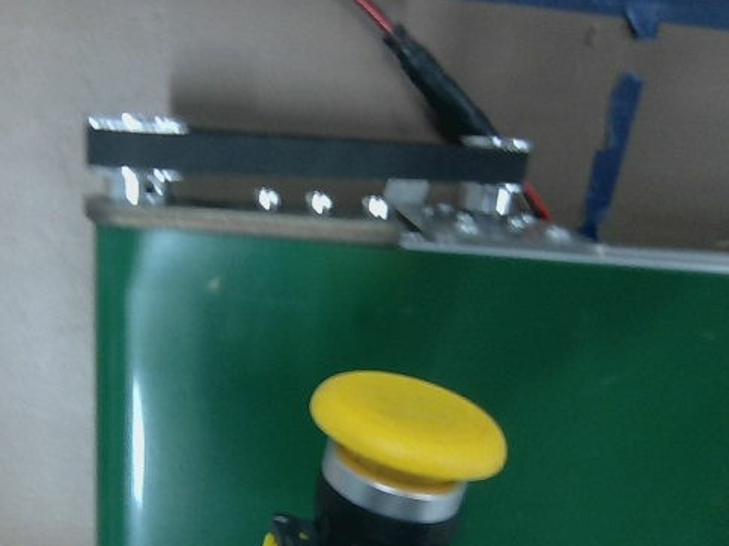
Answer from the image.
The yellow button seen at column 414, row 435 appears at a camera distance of 14.0 cm.
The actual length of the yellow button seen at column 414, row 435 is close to 4.2 cm.
